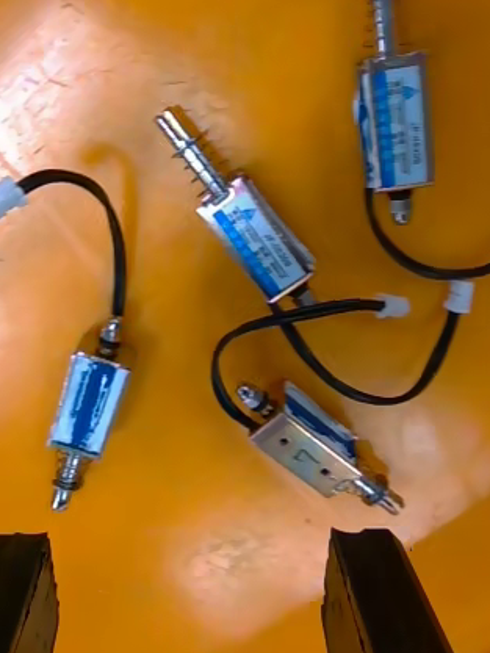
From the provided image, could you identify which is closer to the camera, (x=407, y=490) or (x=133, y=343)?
(x=133, y=343)

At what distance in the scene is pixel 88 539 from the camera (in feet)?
0.645

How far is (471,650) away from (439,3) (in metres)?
0.199

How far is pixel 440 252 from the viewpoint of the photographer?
0.543 ft

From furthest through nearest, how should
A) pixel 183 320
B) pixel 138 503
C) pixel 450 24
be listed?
pixel 138 503 > pixel 183 320 > pixel 450 24

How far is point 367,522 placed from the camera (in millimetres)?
198

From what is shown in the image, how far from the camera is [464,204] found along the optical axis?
161 millimetres

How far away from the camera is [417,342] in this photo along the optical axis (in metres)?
0.175

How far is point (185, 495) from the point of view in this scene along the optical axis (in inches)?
7.56

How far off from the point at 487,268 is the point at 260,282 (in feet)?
0.200

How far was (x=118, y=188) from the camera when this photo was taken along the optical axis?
0.509ft

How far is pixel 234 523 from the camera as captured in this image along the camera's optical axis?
196 millimetres

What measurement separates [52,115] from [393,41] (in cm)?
8.4

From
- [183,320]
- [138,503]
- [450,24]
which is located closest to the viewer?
[450,24]

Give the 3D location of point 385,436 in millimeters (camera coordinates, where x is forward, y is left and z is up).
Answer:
(186, -40, -31)

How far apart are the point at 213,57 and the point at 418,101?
0.049 meters

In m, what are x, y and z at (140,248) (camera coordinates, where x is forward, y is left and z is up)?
(0.161, 0.028, 0.021)

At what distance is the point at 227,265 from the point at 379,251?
0.132 ft

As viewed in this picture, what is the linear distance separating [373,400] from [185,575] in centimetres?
9.1

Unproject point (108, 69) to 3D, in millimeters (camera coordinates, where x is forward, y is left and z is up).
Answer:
(144, 33, 63)

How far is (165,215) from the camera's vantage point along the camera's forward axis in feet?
0.519

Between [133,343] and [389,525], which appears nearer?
[133,343]

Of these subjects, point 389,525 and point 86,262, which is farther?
point 389,525
